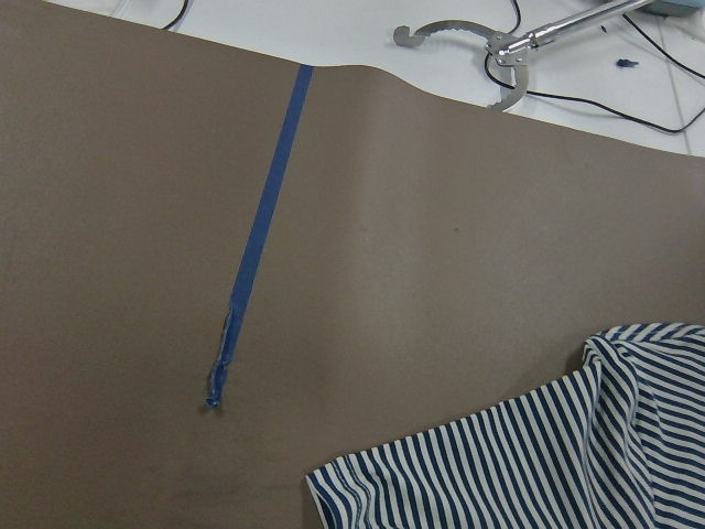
Prompt: How far away does the spot at 587,505 sit from the point where this was shot? (Unit: centimetres)
Response: Approx. 25.6 cm.

Prompt: What depth does the camera see the spot at 660,130 at? (Unit: centimetres)
Response: Approx. 57.0 cm.

Prompt: Need to know the nearer one: the spot at 325,467 or the spot at 355,308.
Response: The spot at 325,467.

Prompt: Tell me the distance between the camera and the spot at 266,425. (Unit: centimetres)
Response: Approx. 25.4 cm.

Prompt: How far does the camera sit from the spot at 58,237? (Unit: centimetres)
Response: Approx. 28.4 cm.

Prompt: What's the camera's distance to the spot at 40,229? (Unit: centimetres)
Response: Approx. 28.5 cm.

